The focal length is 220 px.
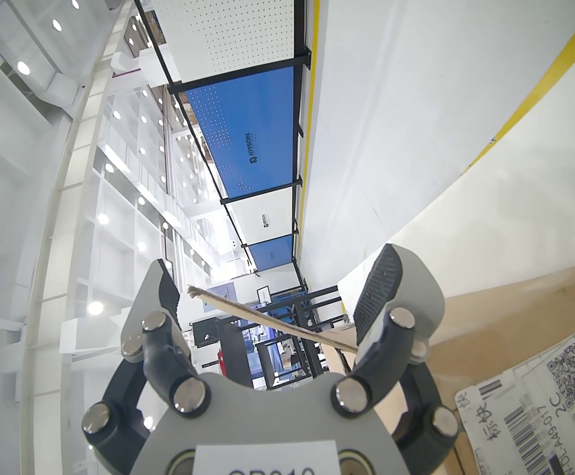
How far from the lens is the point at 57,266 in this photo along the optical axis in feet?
9.446

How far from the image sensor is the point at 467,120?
2.345ft

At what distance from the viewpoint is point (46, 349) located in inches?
101.86

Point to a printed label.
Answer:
[516, 414]

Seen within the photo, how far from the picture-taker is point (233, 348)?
35.22 inches
